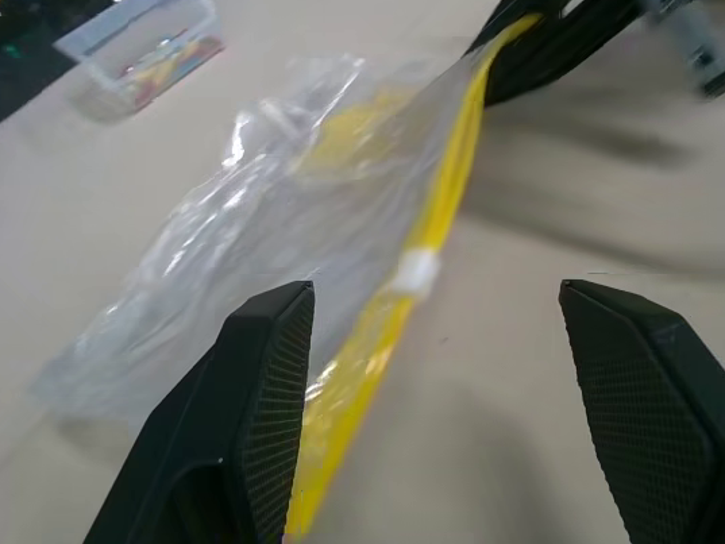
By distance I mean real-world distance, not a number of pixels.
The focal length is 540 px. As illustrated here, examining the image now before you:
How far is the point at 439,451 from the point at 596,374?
0.202 ft

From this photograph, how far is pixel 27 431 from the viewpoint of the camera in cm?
21.7

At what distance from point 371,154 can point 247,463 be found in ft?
0.636

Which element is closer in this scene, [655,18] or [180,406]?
[180,406]

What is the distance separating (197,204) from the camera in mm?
276

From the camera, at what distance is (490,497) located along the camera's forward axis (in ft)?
0.421

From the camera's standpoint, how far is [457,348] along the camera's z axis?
158 mm

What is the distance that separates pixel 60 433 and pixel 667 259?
0.220 meters

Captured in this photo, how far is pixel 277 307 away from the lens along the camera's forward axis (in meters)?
0.085

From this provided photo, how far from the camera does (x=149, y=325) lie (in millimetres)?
227

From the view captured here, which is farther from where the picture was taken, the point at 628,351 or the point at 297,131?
the point at 297,131

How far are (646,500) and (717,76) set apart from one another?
0.136 metres

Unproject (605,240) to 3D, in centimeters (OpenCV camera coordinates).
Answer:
(7.6, -1.0, 16.5)

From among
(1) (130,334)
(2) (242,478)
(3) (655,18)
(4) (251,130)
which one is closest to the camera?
(2) (242,478)

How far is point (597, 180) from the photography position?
0.181 m

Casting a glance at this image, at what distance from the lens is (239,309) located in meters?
0.085

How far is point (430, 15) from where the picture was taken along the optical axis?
312 mm

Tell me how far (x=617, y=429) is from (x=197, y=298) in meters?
0.181

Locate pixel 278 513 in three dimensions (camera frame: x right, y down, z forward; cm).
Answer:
(-1.1, 3.3, 7.4)

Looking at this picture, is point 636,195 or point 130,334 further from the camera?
point 130,334

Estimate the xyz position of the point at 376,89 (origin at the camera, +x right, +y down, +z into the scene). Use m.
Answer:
(0.007, -0.095, 0.278)

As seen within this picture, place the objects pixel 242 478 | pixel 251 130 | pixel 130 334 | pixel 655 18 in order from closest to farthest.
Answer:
pixel 242 478 < pixel 655 18 < pixel 130 334 < pixel 251 130

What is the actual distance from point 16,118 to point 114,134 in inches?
7.48
